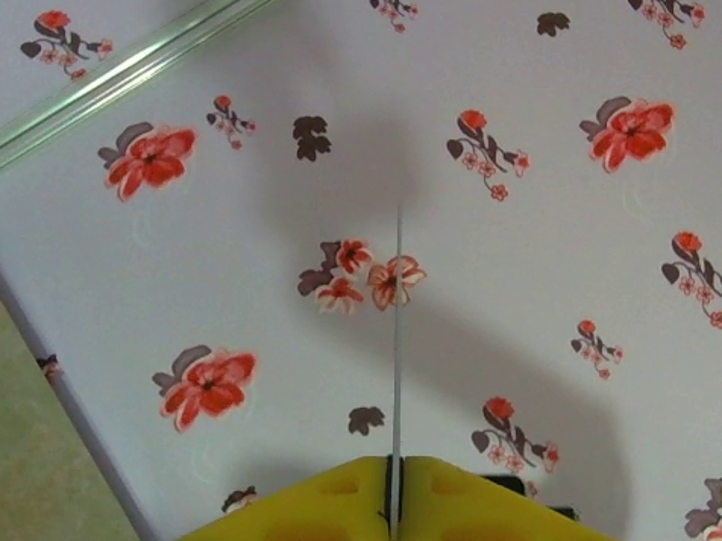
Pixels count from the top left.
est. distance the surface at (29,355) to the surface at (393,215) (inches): 17
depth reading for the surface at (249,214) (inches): 28
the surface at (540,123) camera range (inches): 28
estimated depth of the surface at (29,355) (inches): 26
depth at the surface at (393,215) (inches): 28
